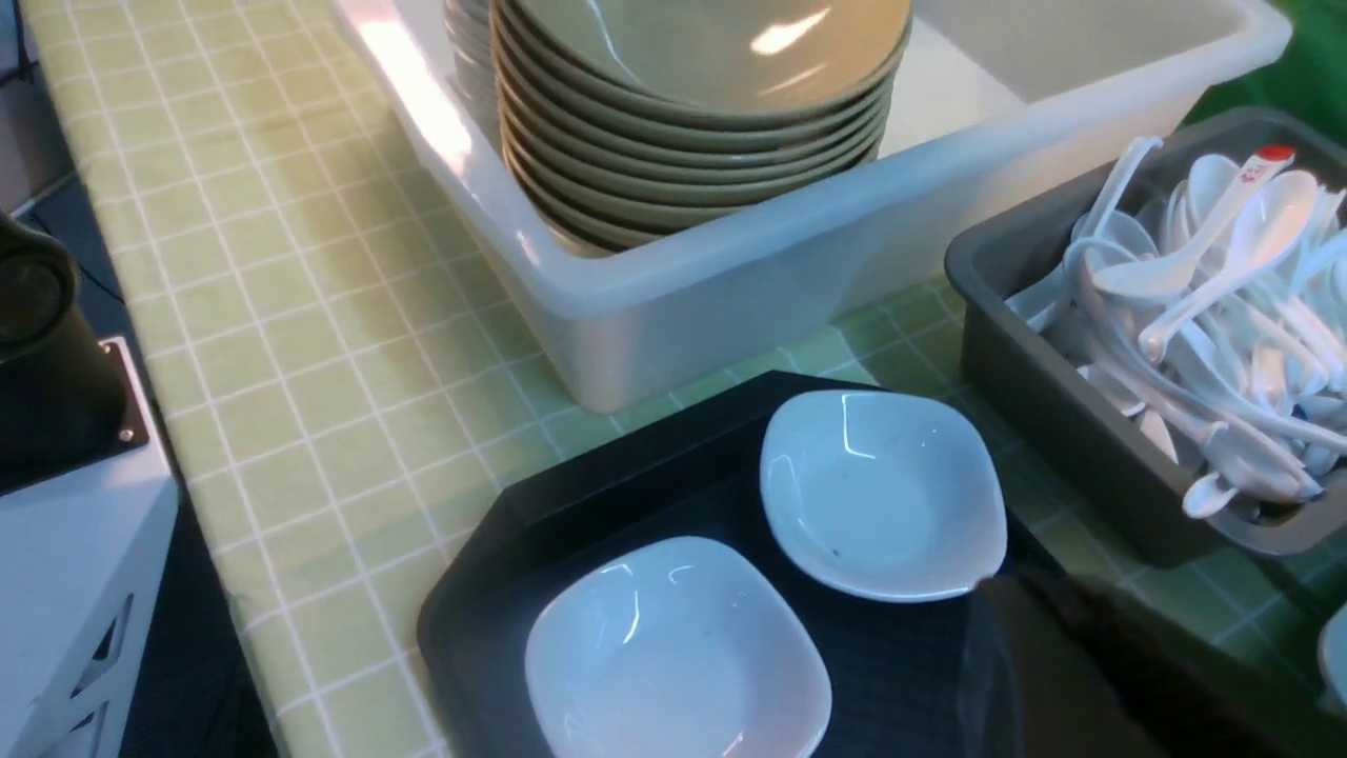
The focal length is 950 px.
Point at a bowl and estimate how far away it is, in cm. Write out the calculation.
Position in the image: (676, 672)
Edges: (526, 647), (815, 647)
Span in the image = 815 − 526 = 289 px
True span ≈ 12.6 cm
Distance from the camera = focal length × true span / span in the image = 950 × 12.6 / 289 = 41.4 cm
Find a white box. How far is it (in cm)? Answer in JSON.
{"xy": [1007, 119], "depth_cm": 46.6}
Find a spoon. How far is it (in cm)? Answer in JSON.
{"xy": [1148, 280], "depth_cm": 46.3}
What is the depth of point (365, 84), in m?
0.666
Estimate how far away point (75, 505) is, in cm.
46.7
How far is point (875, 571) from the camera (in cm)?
44.5
